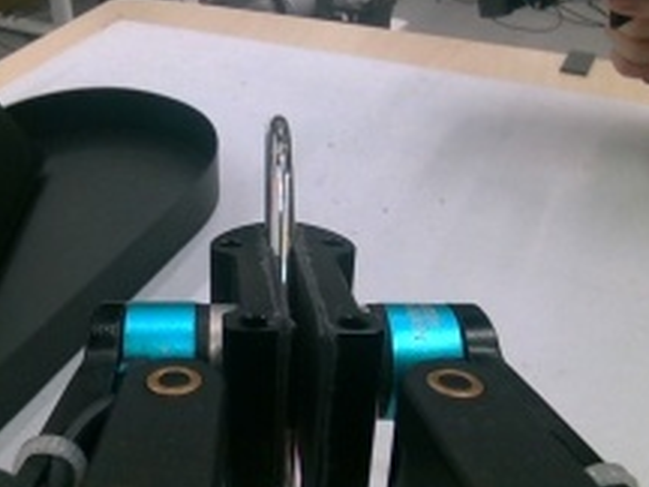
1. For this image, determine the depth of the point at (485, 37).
2.21 meters
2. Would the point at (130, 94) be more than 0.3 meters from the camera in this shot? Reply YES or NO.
YES
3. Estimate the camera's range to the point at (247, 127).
0.43 meters
